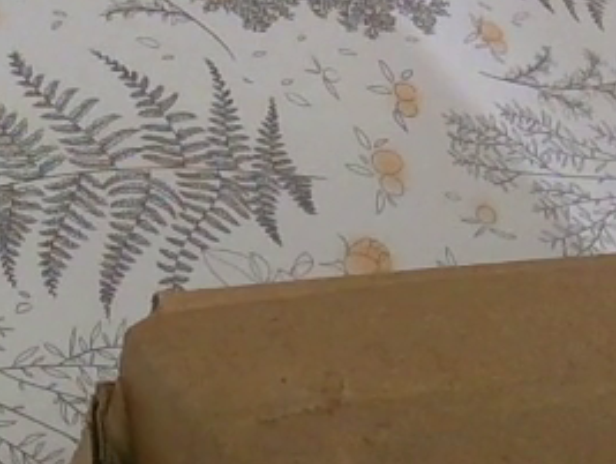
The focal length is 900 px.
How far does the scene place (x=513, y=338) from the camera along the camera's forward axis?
126 mm

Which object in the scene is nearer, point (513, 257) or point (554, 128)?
point (513, 257)

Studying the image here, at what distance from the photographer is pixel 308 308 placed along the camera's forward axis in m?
0.124

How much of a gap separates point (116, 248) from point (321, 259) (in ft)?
0.238

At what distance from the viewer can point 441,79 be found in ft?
1.246

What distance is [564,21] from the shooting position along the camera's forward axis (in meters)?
0.426

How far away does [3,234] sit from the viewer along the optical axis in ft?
0.900

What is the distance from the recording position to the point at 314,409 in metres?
0.103

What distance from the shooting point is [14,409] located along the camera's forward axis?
251 mm

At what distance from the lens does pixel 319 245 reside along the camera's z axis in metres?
0.318

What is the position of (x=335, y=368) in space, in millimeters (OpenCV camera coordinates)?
(3, 17, 111)

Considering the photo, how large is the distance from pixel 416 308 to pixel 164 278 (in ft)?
0.563

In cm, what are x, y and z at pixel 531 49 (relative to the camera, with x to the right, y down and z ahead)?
(9.5, -7.9, 40.9)

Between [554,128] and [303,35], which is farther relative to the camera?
[554,128]

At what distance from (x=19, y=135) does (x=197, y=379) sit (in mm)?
211

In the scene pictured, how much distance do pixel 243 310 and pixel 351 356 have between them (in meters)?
0.017

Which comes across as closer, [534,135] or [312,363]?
[312,363]
